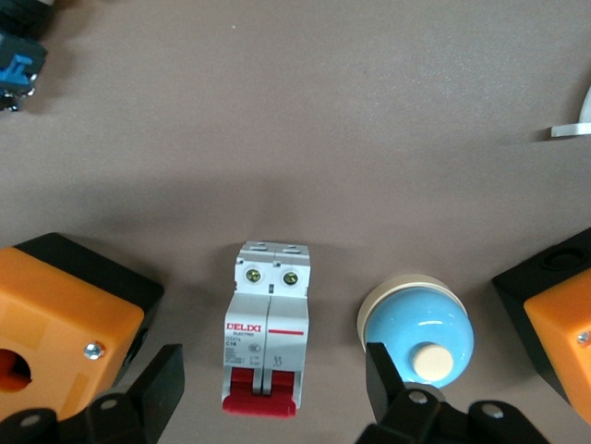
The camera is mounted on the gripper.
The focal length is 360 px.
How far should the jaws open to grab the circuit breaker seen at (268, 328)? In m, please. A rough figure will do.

approx. 0.04 meters

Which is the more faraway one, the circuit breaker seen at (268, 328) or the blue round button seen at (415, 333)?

the blue round button

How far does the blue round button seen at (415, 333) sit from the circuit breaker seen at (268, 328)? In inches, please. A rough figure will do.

approx. 3 inches

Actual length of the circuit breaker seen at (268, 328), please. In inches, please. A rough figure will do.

approx. 3 inches

